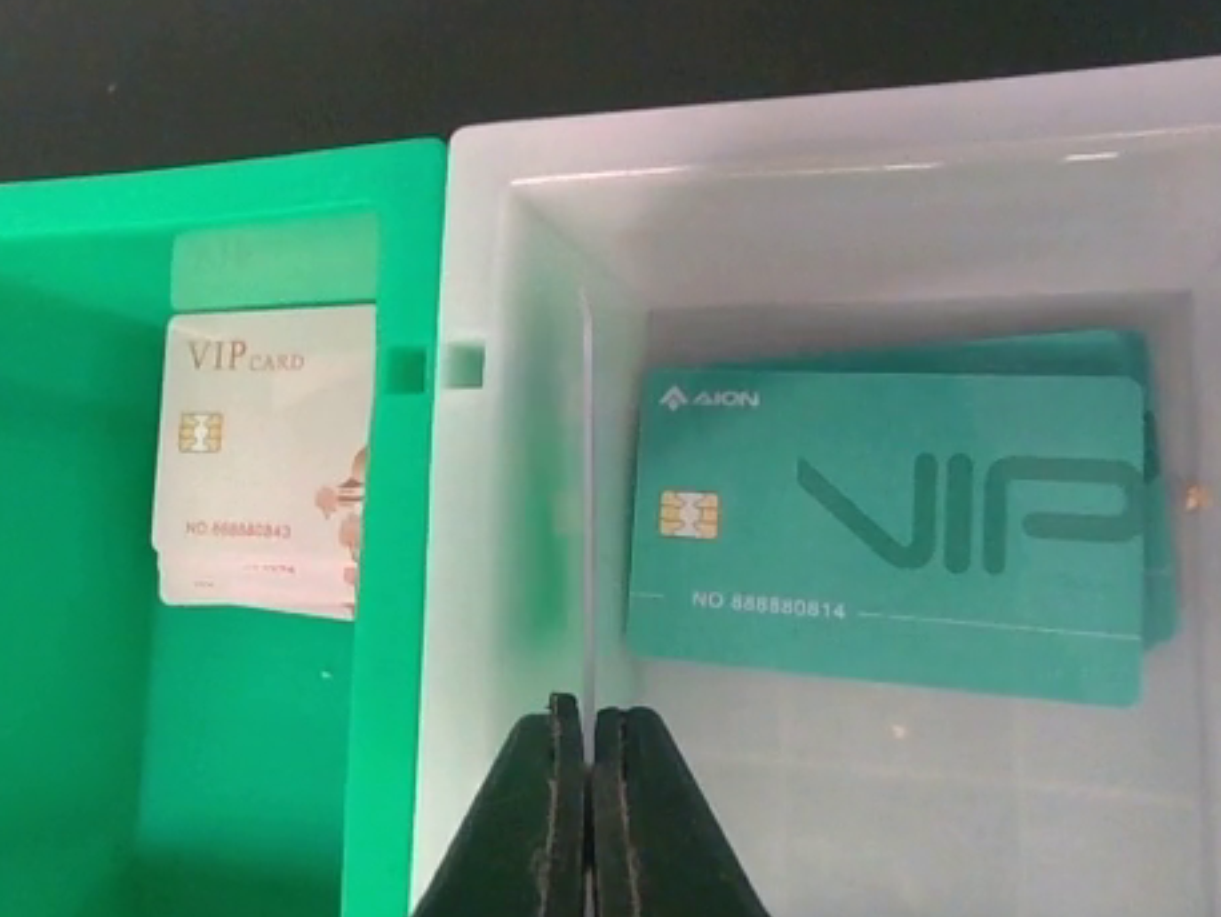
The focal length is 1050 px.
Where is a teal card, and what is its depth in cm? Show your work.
Location: (931, 531)
Endpoints: (634, 525), (1141, 540)
Apparent size = sqrt((1141 - 634)^2 + (540 - 525)^2) = 507 px
True size ≈ 8.5 cm
Distance = focal length * true size / apparent size = 1050 * 8.5 / 507 = 17.6 cm
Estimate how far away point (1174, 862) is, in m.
0.172
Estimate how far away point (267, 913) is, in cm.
22.9
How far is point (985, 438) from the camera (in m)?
0.178
